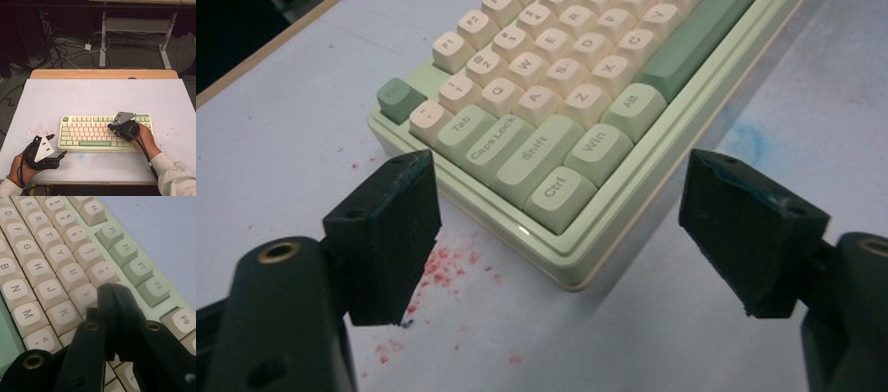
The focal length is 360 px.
**Based on this photo, what's the distance between the keyboard at column 556, row 197 and point column 562, row 43?
[1] 5 cm [2] 25 cm [3] 8 cm [4] 14 cm**
[3]

**Based on this photo, what's the distance between point column 423, row 321 and point column 291, row 278?
[1] 2 cm [2] 9 cm [3] 1 cm [4] 5 cm**
[2]

**Based on this photo, what's the distance between point column 865, row 296 and point column 678, row 105?
[1] 14 cm [2] 10 cm**
[2]

**Based on this photo, what's the distance between point column 523, row 363 and point column 590, row 301?
[1] 3 cm [2] 6 cm**
[1]

